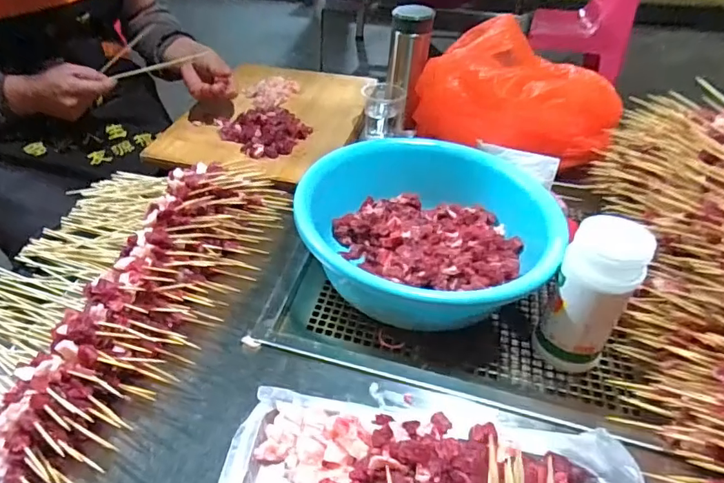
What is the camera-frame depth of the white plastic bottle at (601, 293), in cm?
47.6
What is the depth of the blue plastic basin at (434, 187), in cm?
59.8
